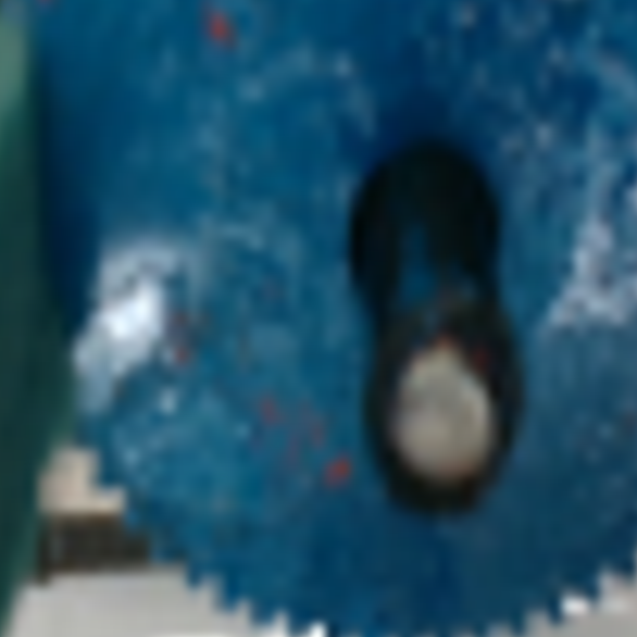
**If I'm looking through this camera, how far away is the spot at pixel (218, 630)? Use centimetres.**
36.1

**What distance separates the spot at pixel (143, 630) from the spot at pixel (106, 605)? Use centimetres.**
1.8

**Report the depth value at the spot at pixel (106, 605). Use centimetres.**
35.9

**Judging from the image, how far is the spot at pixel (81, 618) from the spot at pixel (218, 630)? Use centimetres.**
5.6

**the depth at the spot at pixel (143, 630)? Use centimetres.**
36.1

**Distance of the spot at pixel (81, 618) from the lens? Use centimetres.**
36.1

